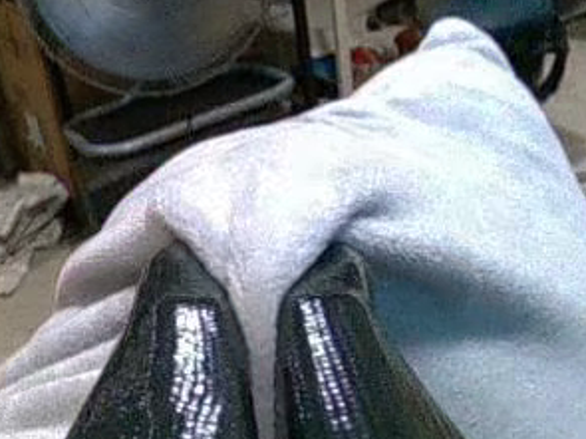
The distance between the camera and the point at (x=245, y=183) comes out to 0.100 m.
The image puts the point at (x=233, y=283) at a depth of 0.083 m.
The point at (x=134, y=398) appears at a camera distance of 0.067 m.
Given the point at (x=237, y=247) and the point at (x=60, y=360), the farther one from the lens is the point at (x=60, y=360).
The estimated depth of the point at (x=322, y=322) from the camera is 0.076 m.
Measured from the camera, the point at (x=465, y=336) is 0.109 m away.
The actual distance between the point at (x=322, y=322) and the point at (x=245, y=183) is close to 0.029 m.
